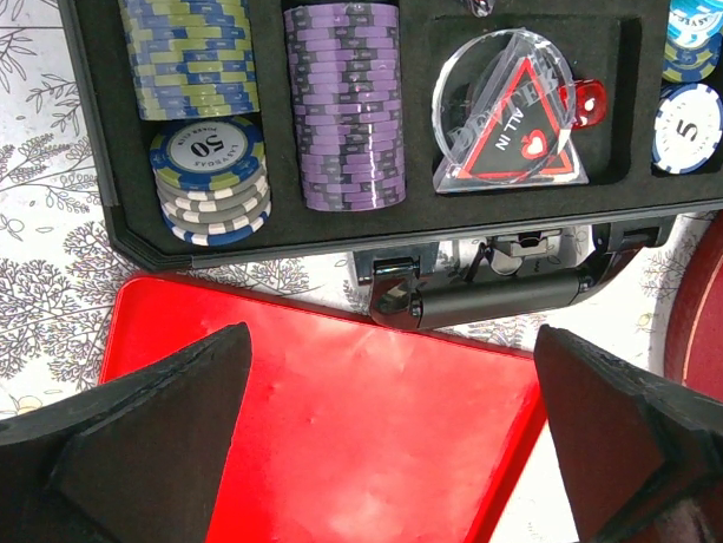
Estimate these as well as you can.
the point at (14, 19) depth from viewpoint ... 0.206 m
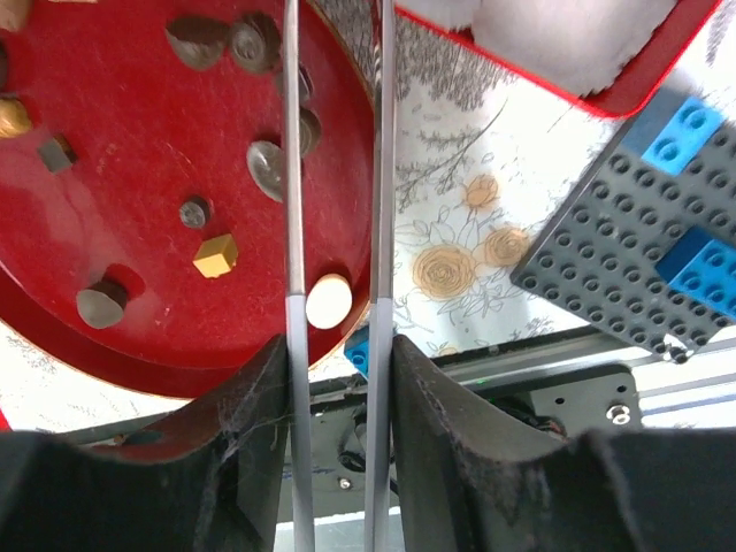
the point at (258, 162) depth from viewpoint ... 0.272 m
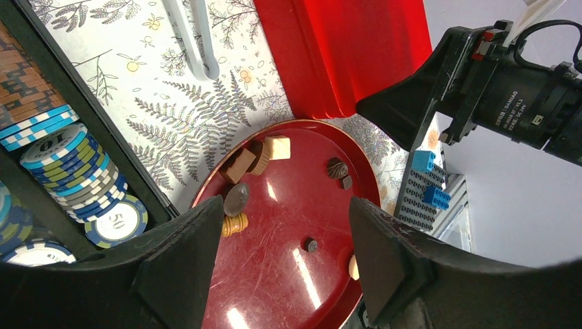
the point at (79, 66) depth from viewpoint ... 0.225 m
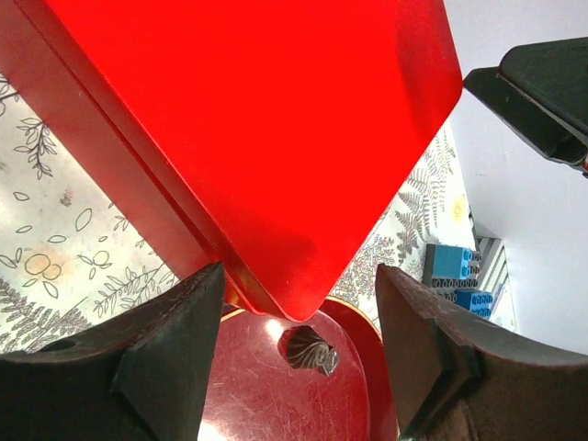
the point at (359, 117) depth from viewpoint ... 0.180 m
